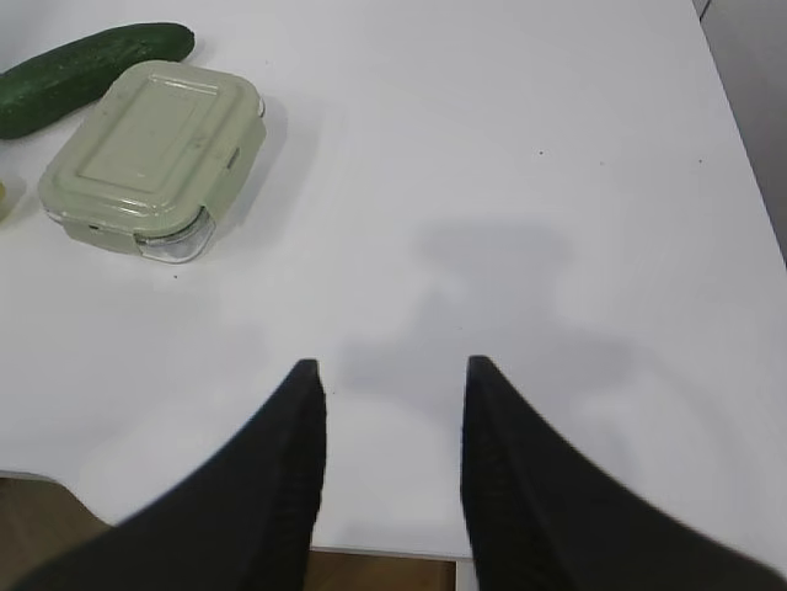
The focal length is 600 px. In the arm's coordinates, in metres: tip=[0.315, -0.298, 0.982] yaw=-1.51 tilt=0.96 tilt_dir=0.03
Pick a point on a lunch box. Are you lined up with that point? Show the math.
Lunch box: pixel (150, 158)
Spot straight below the gripper: (366, 540)
Offset right in the image: about -0.134 m
Offset up in the image: about 0.209 m
Image right, in the arm's axes = (cos(yaw), sin(yaw)) = (cos(-1.51), sin(-1.51)) = (0.061, -0.998)
Image up, in the arm's axes = (-sin(yaw), cos(yaw)) = (0.998, 0.061)
Move = offset right * image right + offset up * image up = -0.134 * (0.061, -0.998) + 0.209 * (0.998, 0.061) = (0.200, 0.146) m
Goal = tip + move = (0.315, -0.298) + (0.200, 0.146) = (0.515, -0.152) m
Distance to move = sqrt(0.200^2 + 0.146^2) = 0.248 m
Lined up (within 0.02 m)? 0.248 >= 0.02, so no
